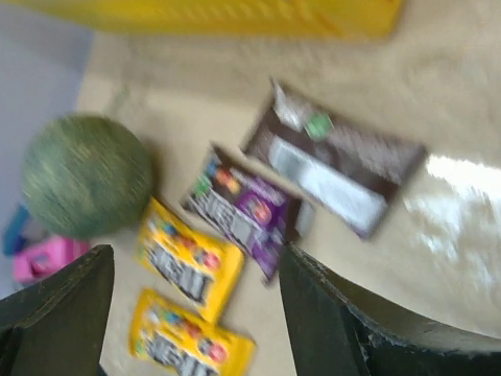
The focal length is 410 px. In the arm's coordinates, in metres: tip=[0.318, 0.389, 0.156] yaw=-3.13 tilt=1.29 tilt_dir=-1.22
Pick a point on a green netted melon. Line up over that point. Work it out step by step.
Green netted melon: pixel (87, 184)
Spot straight below the gripper: (375, 275)
Gap right in the image: about -0.188 m
Gap up in the image: about 0.079 m
Image right, in the arm's axes = (cos(yaw), sin(yaw)) = (cos(-3.13), sin(-3.13)) = (-1.000, -0.012)
Image up, in the arm's axes = (-sin(yaw), cos(yaw)) = (0.012, -1.000)
Move = gap right * image right + gap up * image up = -0.188 * (-1.000, -0.012) + 0.079 * (0.012, -1.000) = (0.189, -0.077) m
New position = tip + move = (0.318, 0.389) + (0.189, -0.077) = (0.507, 0.312) m
Length of the move = sqrt(0.189^2 + (-0.077)^2) = 0.204 m
Lined up before moving (within 0.02 m)? 0.204 >= 0.02, so no
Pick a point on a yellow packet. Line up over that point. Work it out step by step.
Yellow packet: pixel (209, 356)
Spot straight below the gripper: (375, 275)
Gap right in the image: about -0.121 m
Gap up in the image: about -0.053 m
Image right, in the arm's axes = (cos(yaw), sin(yaw)) = (cos(-3.13), sin(-3.13)) = (-1.000, -0.012)
Image up, in the arm's axes = (-sin(yaw), cos(yaw)) = (0.012, -1.000)
Move = gap right * image right + gap up * image up = -0.121 * (-1.000, -0.012) + (-0.053) * (0.012, -1.000) = (0.120, 0.054) m
New position = tip + move = (0.318, 0.389) + (0.120, 0.054) = (0.438, 0.443) m
Length of the move = sqrt(0.120^2 + 0.054^2) = 0.132 m
Lined up before moving (within 0.02 m)? 0.132 >= 0.02, so no
